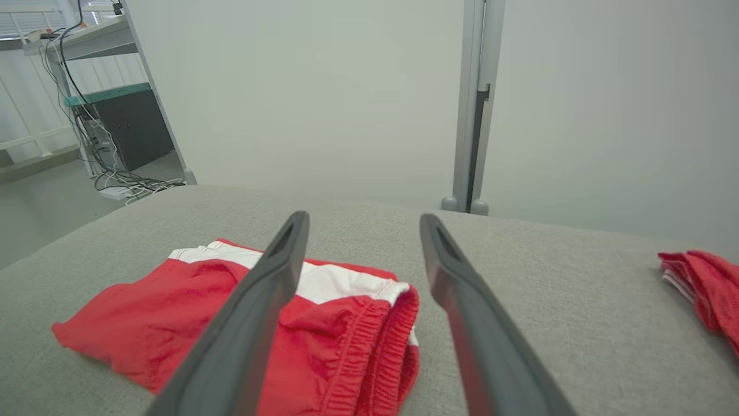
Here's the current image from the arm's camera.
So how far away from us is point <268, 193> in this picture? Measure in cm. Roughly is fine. approx. 51cm
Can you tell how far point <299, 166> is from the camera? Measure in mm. approx. 843mm
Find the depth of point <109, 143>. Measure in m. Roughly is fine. approx. 1.61m
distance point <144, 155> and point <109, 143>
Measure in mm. approx. 338mm
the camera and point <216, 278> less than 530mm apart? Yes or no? yes
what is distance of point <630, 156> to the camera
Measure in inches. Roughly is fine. approx. 20in
